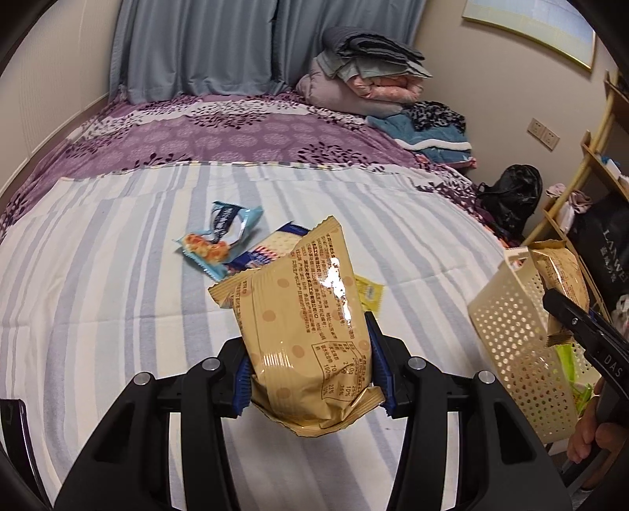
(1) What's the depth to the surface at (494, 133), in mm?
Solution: About 860 millimetres.
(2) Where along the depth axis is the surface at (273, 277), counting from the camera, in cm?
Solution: About 10.1 centimetres.
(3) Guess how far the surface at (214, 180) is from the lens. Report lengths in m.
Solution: About 0.500 metres.
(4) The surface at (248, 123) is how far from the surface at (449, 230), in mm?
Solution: About 785 millimetres.
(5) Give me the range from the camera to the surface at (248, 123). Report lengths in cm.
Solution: About 80.0 centimetres.
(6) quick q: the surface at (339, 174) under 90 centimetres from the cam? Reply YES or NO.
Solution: YES.
